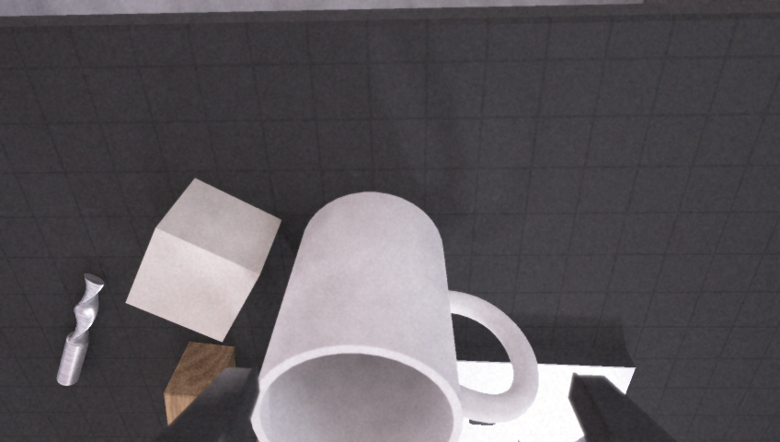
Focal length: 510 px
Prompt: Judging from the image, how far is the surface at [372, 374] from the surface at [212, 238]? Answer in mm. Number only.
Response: 87

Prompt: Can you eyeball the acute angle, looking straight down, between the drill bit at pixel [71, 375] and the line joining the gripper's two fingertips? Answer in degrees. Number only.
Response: 64

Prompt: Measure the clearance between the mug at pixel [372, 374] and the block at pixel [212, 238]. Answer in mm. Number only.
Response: 11

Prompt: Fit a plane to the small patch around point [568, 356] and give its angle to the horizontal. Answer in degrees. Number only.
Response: 90

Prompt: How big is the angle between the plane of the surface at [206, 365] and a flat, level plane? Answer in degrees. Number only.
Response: 90

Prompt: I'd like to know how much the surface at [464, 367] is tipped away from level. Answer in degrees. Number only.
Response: 0

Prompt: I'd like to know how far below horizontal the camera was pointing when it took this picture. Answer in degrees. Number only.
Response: 59

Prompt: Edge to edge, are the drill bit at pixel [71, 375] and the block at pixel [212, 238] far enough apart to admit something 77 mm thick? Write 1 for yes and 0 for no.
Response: 0

